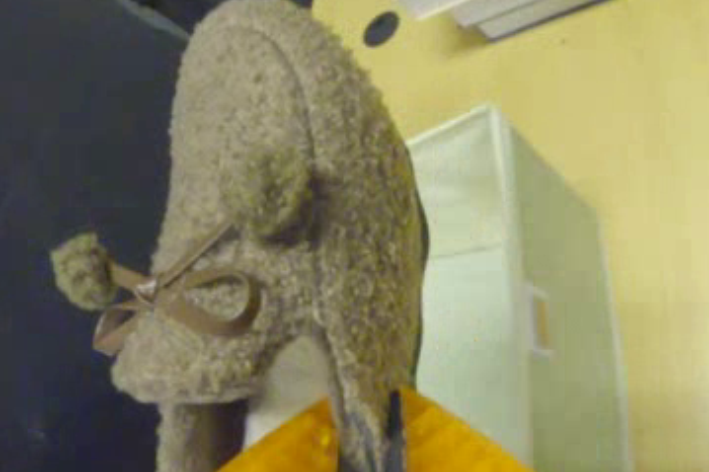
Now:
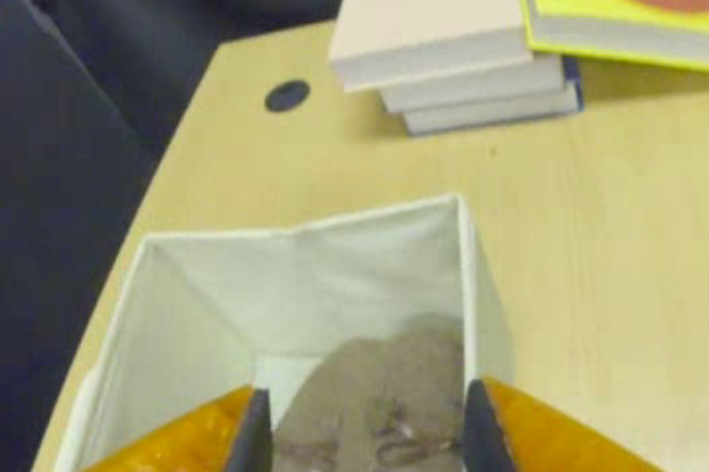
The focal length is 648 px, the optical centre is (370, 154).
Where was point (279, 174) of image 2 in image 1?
[391, 100]
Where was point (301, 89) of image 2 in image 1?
[391, 20]
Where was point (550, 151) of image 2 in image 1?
[613, 30]
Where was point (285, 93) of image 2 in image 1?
[378, 27]
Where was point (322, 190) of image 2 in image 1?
[432, 108]
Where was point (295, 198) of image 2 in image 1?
[411, 120]
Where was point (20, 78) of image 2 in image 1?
[153, 69]
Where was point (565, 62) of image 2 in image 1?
out of view
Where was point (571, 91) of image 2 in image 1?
out of view
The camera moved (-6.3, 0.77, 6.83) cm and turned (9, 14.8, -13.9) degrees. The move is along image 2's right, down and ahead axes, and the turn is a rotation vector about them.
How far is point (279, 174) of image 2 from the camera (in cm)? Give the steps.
Same point in image 1: (391, 100)
Lens distortion: too large to triangulate
Depth by eye: about 61.1 cm
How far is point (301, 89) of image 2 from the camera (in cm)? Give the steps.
Same point in image 1: (391, 20)
Lens distortion: too large to triangulate
Depth by eye: about 69.1 cm
